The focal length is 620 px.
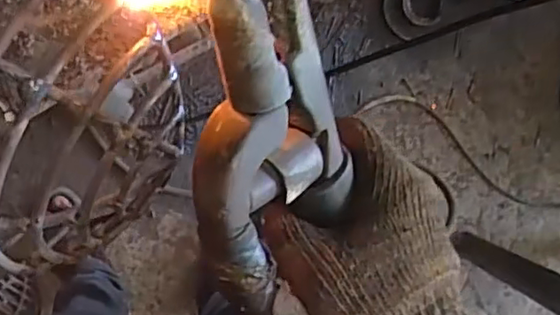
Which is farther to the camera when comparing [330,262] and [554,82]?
[554,82]

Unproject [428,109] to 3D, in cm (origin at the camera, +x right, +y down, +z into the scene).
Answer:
(28.9, -9.4, 123.6)

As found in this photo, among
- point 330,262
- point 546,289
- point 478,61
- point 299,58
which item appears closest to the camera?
point 299,58

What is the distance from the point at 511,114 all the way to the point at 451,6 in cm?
24.4

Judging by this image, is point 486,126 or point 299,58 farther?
point 486,126

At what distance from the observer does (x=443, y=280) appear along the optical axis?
0.307 metres

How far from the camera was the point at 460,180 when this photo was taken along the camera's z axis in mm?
1258

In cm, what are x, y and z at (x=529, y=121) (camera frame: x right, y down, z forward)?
(48.9, -7.0, 125.9)

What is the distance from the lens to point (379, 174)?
0.302m

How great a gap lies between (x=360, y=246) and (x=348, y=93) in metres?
0.938

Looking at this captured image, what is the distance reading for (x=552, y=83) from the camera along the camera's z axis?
1258 millimetres

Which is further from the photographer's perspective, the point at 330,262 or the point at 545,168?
the point at 545,168

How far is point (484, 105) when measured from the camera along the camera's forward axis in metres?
1.248

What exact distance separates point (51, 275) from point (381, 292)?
3.362ft

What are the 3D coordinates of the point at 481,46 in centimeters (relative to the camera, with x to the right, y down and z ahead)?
(38.9, -21.5, 123.6)

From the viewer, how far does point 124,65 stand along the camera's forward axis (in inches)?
10.74

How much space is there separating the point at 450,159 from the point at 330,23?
0.359 m

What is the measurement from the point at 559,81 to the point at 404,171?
3.538 ft

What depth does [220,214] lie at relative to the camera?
252 mm

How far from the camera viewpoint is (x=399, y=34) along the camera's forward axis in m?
1.187

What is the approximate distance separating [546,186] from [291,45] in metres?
1.145

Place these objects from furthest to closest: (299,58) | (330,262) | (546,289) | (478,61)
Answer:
(478,61) → (546,289) → (330,262) → (299,58)

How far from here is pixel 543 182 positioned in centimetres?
125.8
